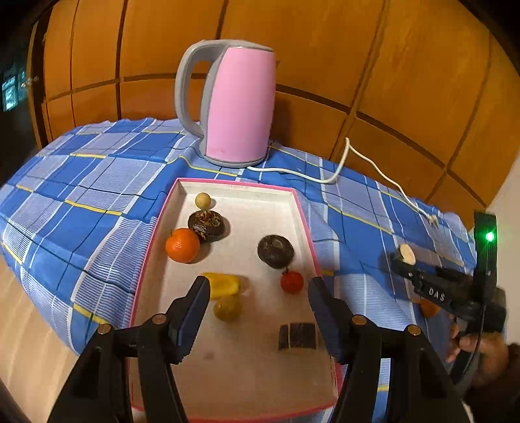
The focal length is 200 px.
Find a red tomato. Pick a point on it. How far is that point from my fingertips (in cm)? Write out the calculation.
Where the fingertips would meet: pixel (257, 278), depth ≈ 13.1 cm
Red tomato: pixel (291, 282), depth ≈ 20.6 cm
Ahead = object depth - fingertip depth = 20.6 - 13.1 = 7.5 cm
Right of the fingertips ≈ 3.6 cm
Down from the fingertips ≈ 2.5 cm
Distance = √(ahead² + right² + down²) = √(7.5² + 3.6² + 2.5²) = 8.7 cm
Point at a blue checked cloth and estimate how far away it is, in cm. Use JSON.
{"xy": [120, 173], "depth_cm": 31.7}
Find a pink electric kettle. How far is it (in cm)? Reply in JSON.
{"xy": [237, 104], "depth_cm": 28.9}
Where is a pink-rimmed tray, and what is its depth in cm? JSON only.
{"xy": [235, 375], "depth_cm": 14.7}
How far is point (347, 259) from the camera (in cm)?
24.6
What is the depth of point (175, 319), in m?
0.074
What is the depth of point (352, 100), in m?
0.390
